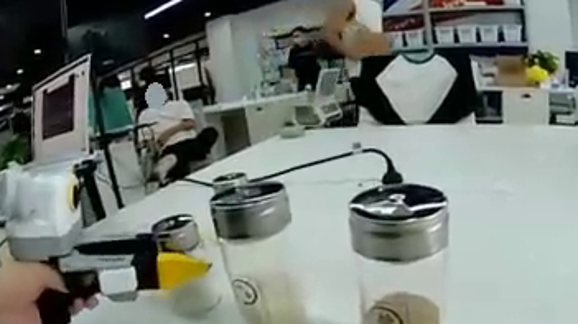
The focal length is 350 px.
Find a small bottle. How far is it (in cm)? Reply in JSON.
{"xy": [249, 212], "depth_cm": 20.8}
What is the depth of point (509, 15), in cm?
380.6
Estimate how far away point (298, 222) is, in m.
0.472
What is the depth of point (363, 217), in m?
0.170
